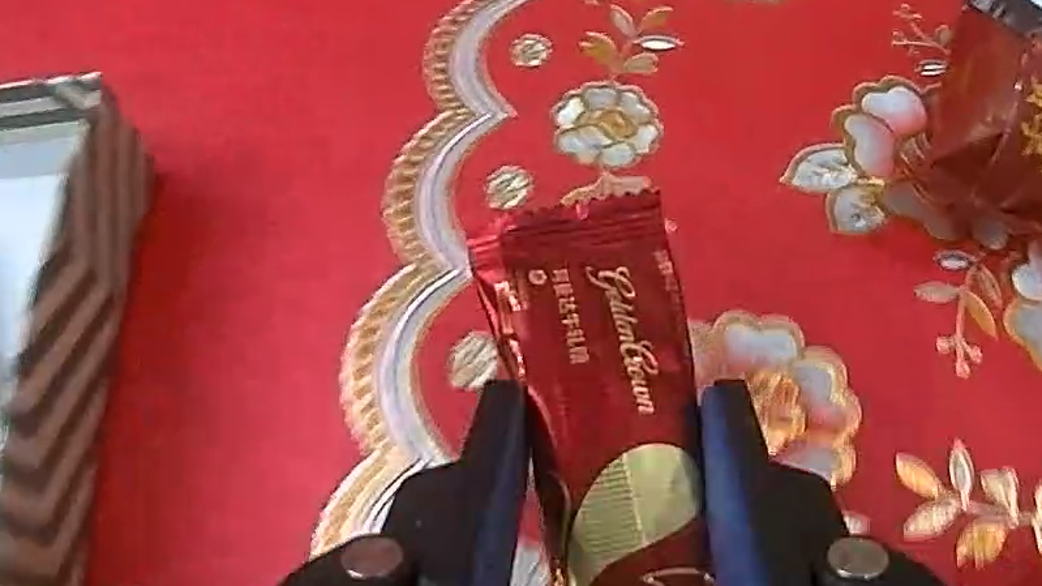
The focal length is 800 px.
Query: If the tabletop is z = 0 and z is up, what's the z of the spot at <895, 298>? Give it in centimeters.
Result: Around 0.0 cm.
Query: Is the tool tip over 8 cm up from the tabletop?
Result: No.
